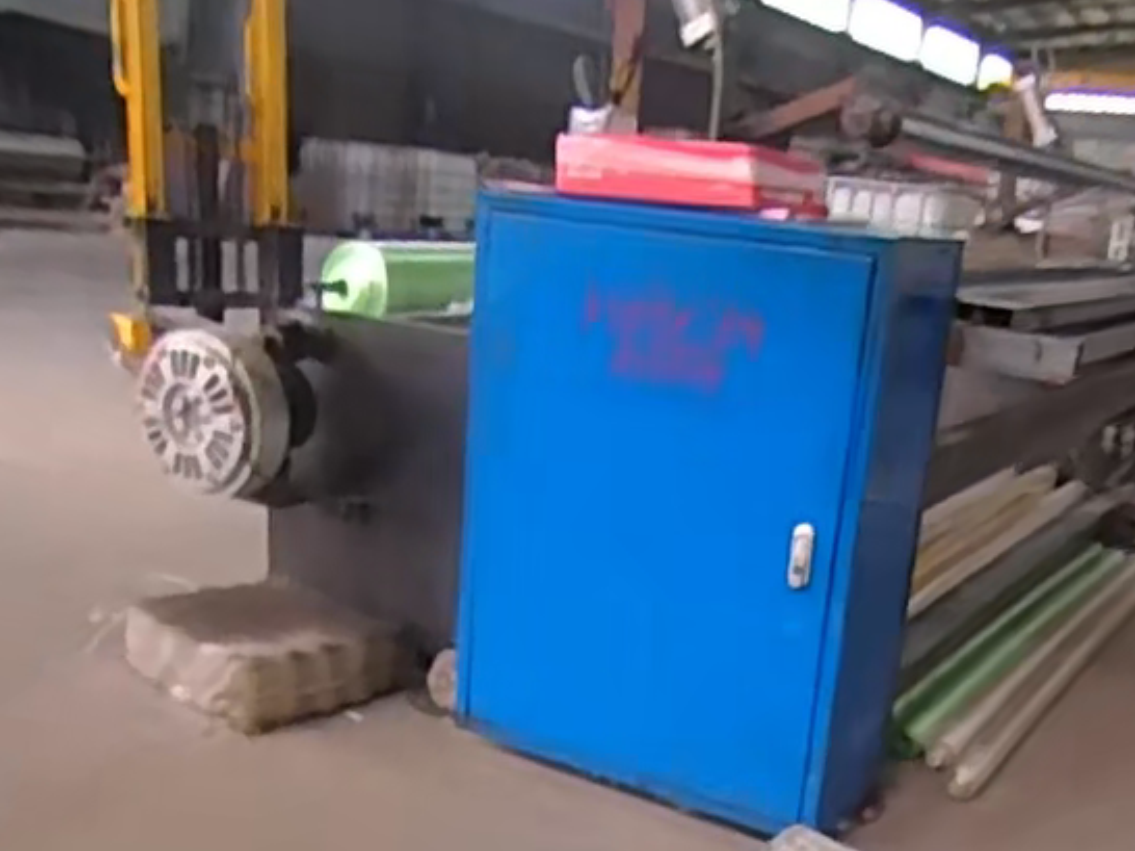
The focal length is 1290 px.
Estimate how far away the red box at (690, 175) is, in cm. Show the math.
Endpoints: (554, 160), (826, 185)
Physical size: about 37.8 cm
Apparent size = sqrt((826 - 554)^2 + (185 - 160)^2) = 273 px
Distance from the camera = focal length * physical size / apparent size = 1290 * 37.8 / 273 = 178.6 cm
